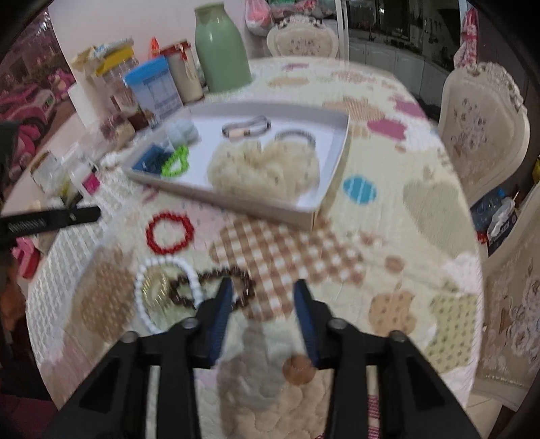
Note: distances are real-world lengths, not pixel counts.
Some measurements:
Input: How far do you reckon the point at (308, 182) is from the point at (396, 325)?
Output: It comes to 168 mm.
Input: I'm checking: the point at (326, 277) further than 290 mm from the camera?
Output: No.
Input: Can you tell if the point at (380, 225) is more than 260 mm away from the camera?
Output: No.
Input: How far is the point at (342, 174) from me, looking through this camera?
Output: Its depth is about 232 mm.
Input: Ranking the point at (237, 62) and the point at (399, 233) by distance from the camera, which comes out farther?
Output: The point at (237, 62) is deeper.
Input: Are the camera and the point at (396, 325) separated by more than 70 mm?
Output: Yes.
